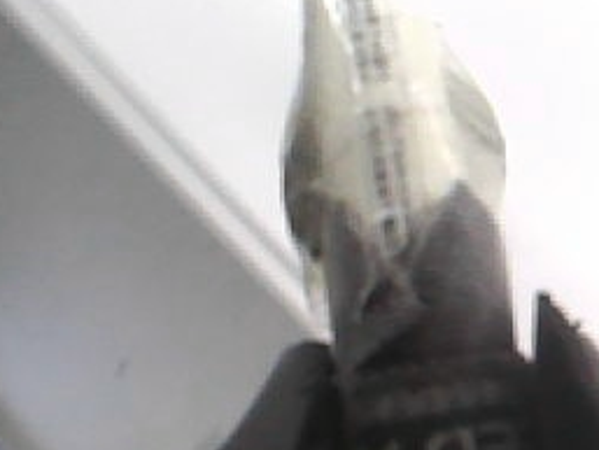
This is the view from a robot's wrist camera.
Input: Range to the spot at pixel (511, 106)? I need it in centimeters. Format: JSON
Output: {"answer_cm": 32.3}
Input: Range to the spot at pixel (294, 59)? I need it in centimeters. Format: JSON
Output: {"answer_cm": 35.9}
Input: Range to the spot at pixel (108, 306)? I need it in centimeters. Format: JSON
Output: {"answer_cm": 107.5}
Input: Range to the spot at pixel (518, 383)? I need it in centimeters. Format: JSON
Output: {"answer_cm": 10.1}
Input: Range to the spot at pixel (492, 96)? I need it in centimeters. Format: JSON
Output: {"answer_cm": 32.5}
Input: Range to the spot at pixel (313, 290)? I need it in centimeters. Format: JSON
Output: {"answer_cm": 12.4}
